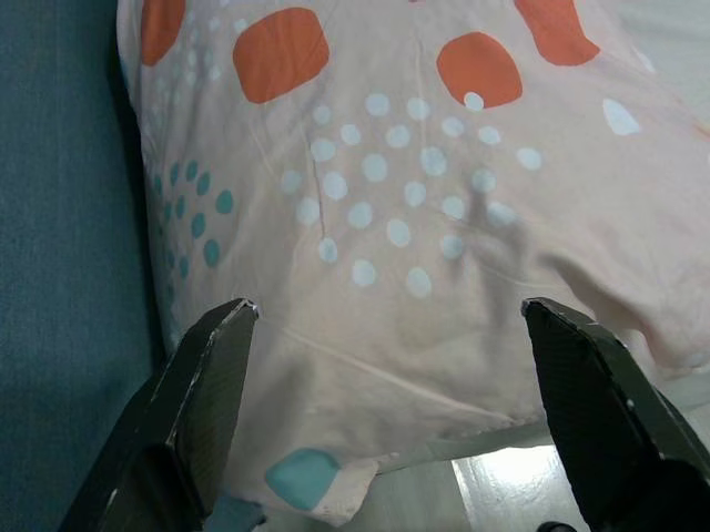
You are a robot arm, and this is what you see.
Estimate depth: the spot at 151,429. About 6.8 cm from the camera.
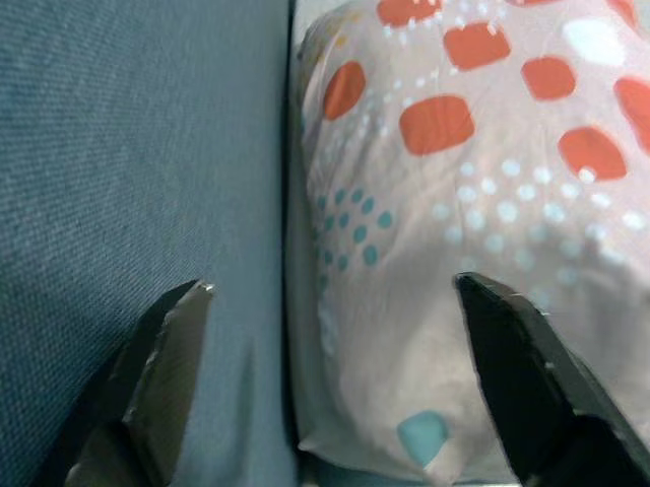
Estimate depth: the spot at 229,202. About 21.3 cm from the camera.
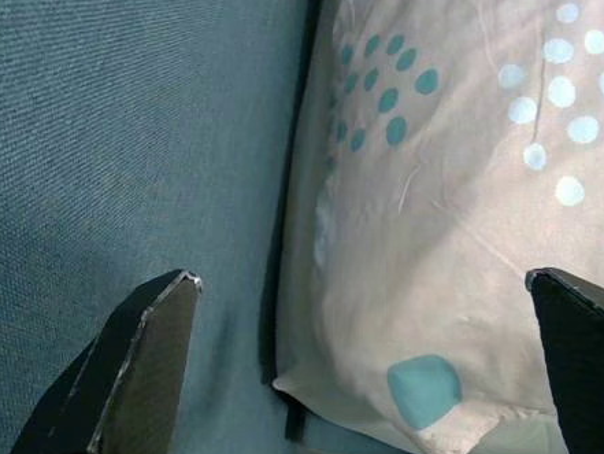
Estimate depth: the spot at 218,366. About 30.0 cm from the camera.
